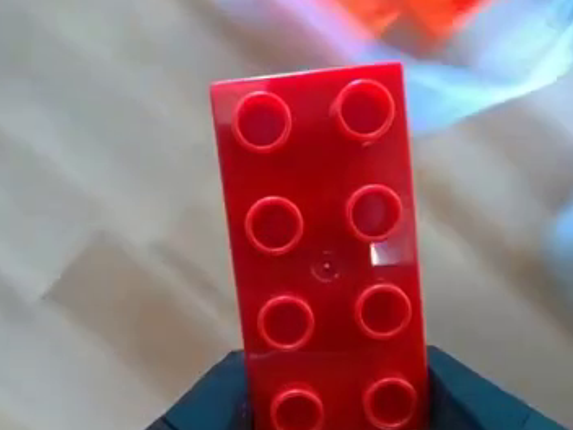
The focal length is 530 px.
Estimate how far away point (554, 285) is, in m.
0.251
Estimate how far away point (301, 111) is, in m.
0.084
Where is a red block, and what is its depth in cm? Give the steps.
Pixel: (311, 126)
Edges: (234, 266), (415, 245)
Size in pixels = sqrt((415 - 234)^2 + (266 - 245)^2) = 182 px
True size ≈ 3.0 cm
Depth = focal length * true size / size in pixels = 530 * 3.0 / 182 = 8.7 cm
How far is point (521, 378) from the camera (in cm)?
24.7
